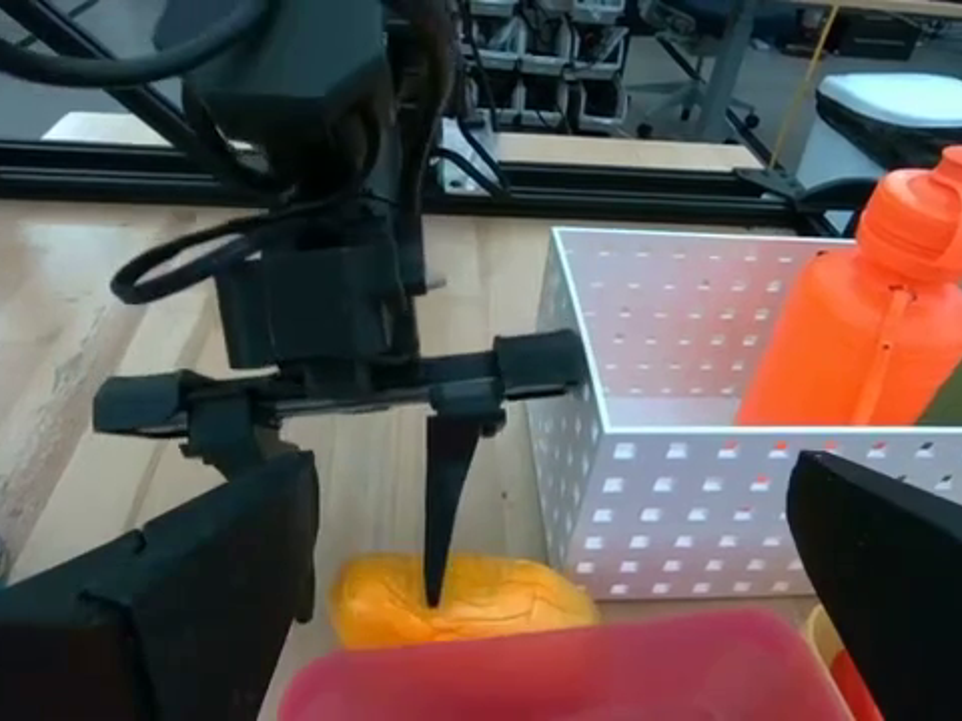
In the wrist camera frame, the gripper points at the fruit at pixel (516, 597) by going down.
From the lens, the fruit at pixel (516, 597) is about twenty-five centimetres away.
